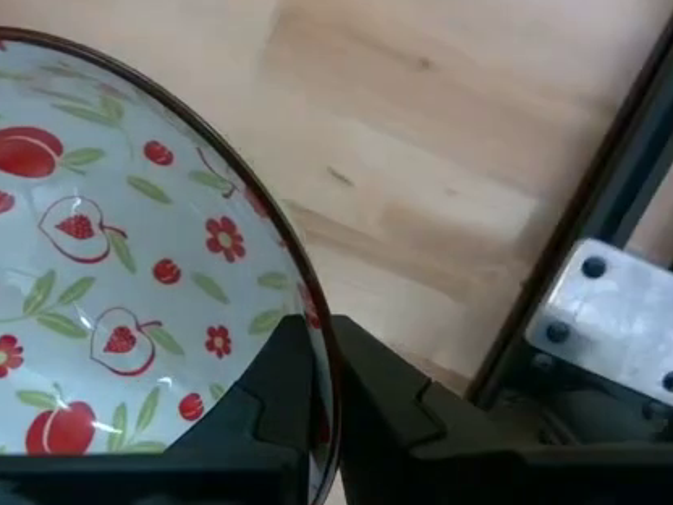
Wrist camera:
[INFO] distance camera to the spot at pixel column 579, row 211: 244 mm
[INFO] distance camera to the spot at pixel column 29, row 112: 116 mm
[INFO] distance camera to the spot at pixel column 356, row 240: 251 mm
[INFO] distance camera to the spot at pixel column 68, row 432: 137 mm
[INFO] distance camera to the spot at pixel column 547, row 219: 251 mm
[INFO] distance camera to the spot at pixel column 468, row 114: 241 mm
